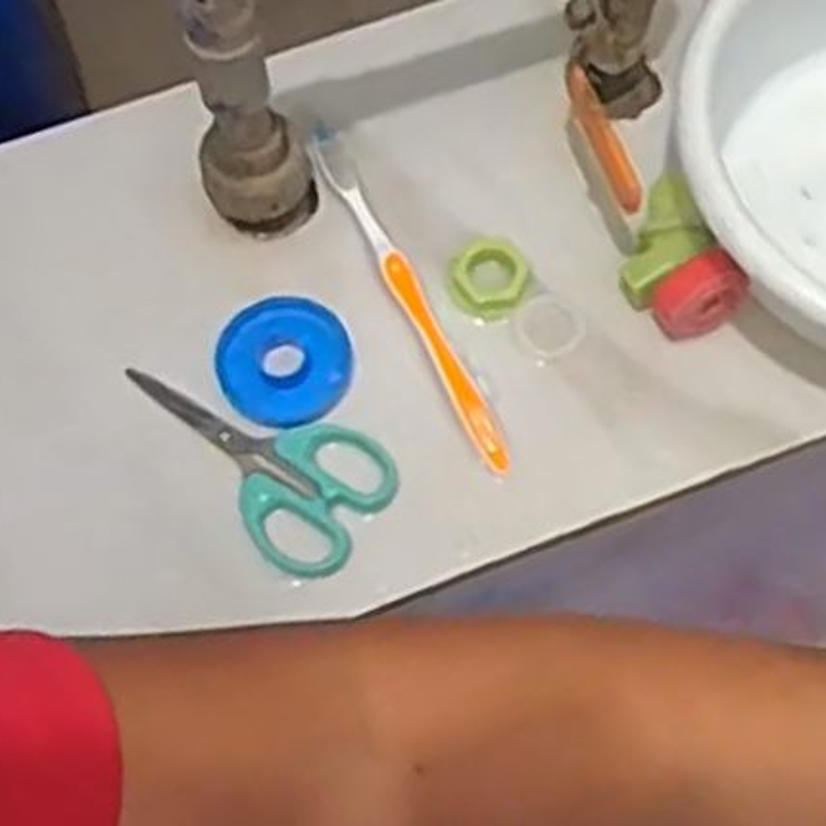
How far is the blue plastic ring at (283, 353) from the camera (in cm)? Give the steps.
Opposite edges: (213, 361), (354, 361)
Real span across the line of sight ~ 6.0 cm
Span in pixels = 354 - 213 = 141 px
Focal length ~ 1310 px
Depth = focal length * real span / span in pixels = 1310 * 6.0 / 141 = 55.7 cm
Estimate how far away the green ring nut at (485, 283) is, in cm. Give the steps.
Opposite edges: (448, 275), (531, 275)
Real span across the line of sight ~ 3.6 cm
Span in pixels = 531 - 448 = 83 px
Depth = focal length * real span / span in pixels = 1310 * 3.6 / 83 = 56.8 cm
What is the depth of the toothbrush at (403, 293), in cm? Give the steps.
Opposite edges: (312, 127), (505, 474)
Real span across the line of sight ~ 17.0 cm
Span in pixels = sqrt((505 - 312)**2 + (474 - 127)**2) = 397 px
Depth = focal length * real span / span in pixels = 1310 * 17.0 / 397 = 56.1 cm
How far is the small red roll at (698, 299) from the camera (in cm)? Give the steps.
Opposite edges: (656, 324), (740, 269)
Real span across the line of sight ~ 4.1 cm
Span in pixels = sqrt((740 - 656)**2 + (324 - 269)**2) = 100 px
Depth = focal length * real span / span in pixels = 1310 * 4.1 / 100 = 53.7 cm
